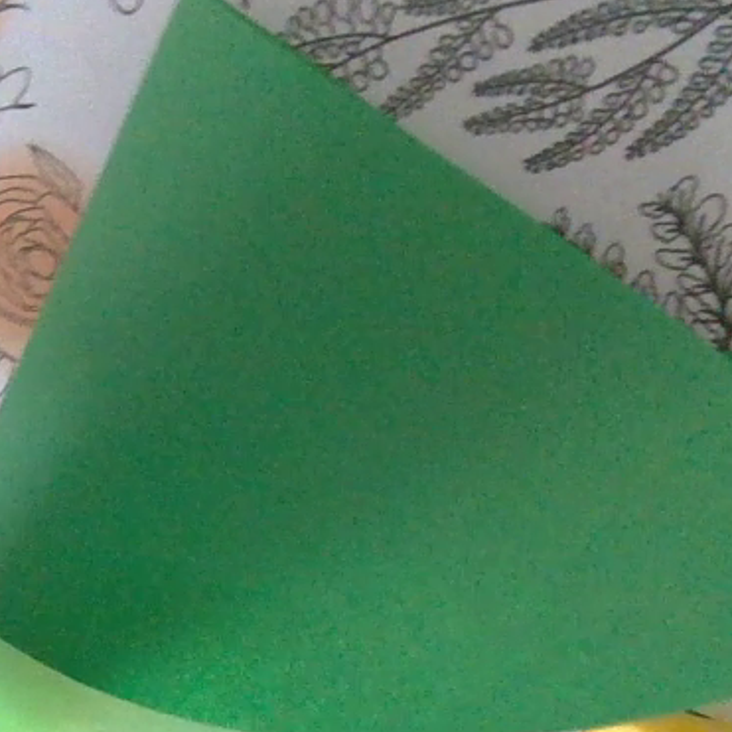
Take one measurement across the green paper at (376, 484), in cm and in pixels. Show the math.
Physical span: about 9.2 cm
Endpoints: (55, 286), (721, 698)
Span in pixels = sqrt((721 - 55)^2 + (698 - 286)^2) = 783 px
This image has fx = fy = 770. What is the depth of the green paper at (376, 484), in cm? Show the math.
Distance = focal length * physical span / span in pixels = 770 * 9.2 / 783 = 9.0 cm
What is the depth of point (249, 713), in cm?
9.9
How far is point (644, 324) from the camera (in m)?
0.074
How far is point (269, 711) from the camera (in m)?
0.098
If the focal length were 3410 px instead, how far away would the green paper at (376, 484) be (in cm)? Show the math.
Distance = focal length * physical span / span in pixels = 3410 * 9.2 / 783 = 40.1 cm
